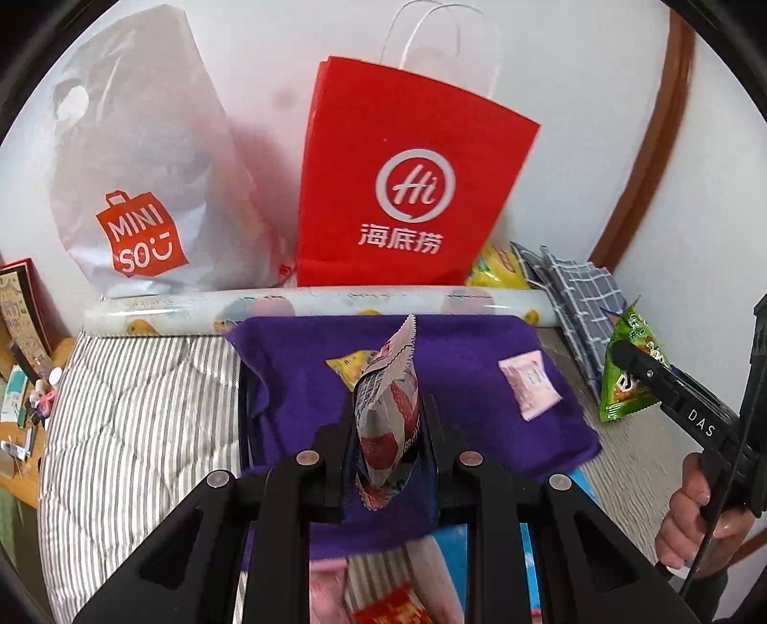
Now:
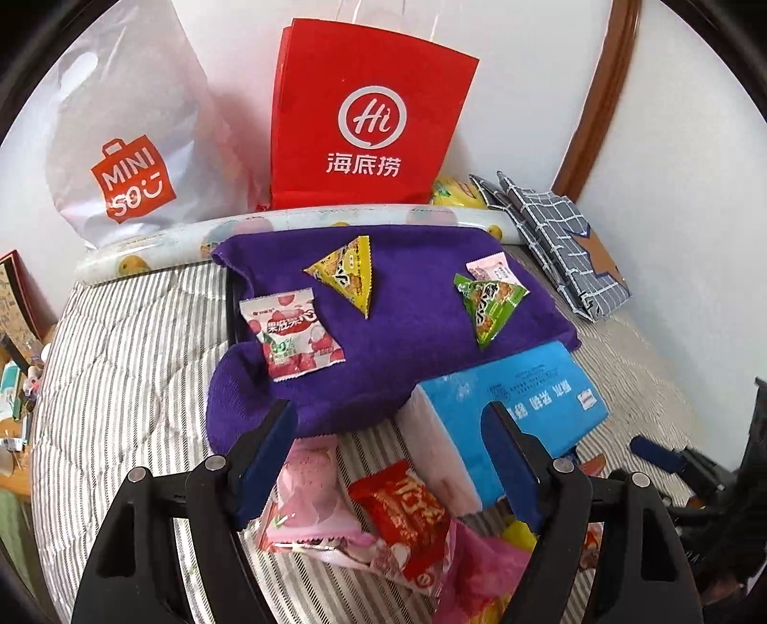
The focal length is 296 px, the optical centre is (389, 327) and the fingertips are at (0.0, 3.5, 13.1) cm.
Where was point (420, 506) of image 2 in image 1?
out of view
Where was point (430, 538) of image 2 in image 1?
out of view
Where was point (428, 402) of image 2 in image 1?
[435, 543]
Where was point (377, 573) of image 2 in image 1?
out of view
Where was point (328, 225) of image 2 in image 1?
[356, 313]
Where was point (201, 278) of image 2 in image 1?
[214, 355]
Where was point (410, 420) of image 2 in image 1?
[420, 549]
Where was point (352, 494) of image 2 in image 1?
[356, 617]
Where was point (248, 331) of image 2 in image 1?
[260, 435]
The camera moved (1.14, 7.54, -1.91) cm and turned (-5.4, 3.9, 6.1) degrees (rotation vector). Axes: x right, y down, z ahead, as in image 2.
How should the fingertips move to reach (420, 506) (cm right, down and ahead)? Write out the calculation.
Match in image 1: out of view, so can't triangulate
Depth: about 15.2 cm
Right of the camera: about 1.8 cm
Down from the camera: about 10.7 cm
Offset = (right, down, depth) - fingertips = (1.8, 10.7, 15.2) - (0.0, 3.5, 13.1) = (1.8, 7.2, 2.1) cm
Would the fingertips close on that exact spot? no
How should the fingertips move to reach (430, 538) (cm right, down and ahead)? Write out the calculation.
Match in image 1: out of view, so can't triangulate
Depth: about 13.7 cm
Right of the camera: about 2.3 cm
Down from the camera: about 12.1 cm
Offset = (right, down, depth) - fingertips = (2.3, 12.1, 13.7) - (0.0, 3.5, 13.1) = (2.3, 8.6, 0.6) cm
Would the fingertips close on that exact spot? no
